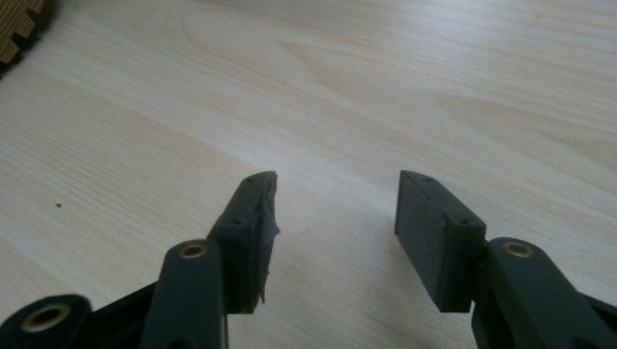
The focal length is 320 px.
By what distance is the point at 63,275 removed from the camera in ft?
0.438

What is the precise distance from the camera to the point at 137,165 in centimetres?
15.2

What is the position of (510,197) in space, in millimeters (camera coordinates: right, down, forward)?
(79, 9, 123)

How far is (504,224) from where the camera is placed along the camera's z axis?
11.9cm

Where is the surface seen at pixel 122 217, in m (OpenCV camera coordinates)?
(-0.083, 0.019, 0.141)

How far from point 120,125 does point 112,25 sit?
82 millimetres

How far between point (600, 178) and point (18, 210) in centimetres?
25.4

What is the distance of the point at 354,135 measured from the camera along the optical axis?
0.143m

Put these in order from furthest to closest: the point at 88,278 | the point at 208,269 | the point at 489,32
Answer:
the point at 489,32, the point at 88,278, the point at 208,269

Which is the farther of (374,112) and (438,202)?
(374,112)

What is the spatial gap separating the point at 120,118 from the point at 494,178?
0.181m

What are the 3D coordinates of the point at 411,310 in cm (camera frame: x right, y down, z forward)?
(3.6, 4.8, 11.1)

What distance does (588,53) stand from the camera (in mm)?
145

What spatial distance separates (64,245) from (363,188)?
0.439 ft

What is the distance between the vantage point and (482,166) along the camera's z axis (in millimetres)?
130

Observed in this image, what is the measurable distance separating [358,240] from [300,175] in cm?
3.8

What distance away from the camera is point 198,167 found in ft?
0.482

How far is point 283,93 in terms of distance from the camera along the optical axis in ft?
0.520

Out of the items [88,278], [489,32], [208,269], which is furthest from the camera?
[489,32]

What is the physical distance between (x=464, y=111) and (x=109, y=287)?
170 mm

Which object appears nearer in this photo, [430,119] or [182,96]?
[430,119]

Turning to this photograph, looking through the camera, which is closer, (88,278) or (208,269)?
(208,269)

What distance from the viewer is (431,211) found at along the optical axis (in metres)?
0.076
